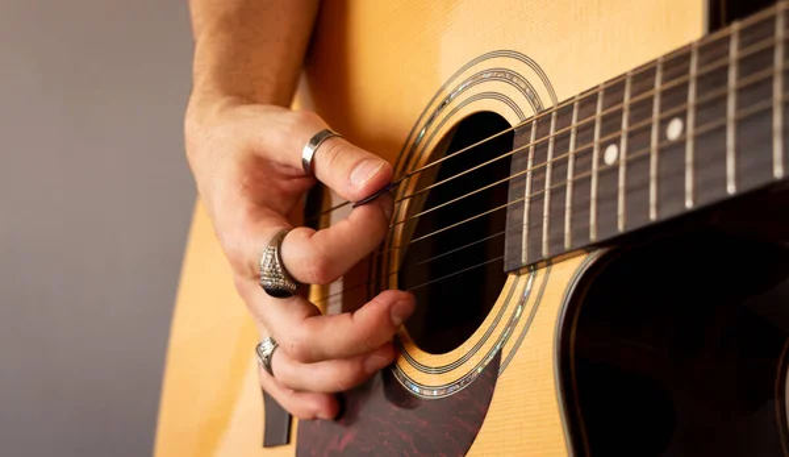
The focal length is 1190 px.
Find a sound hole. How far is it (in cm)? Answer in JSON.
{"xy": [464, 246], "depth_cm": 45.5}
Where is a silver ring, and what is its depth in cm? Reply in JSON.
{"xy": [276, 270], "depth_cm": 47.9}
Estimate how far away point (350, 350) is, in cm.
46.5
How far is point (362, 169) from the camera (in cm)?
45.6
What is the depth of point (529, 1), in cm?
43.7
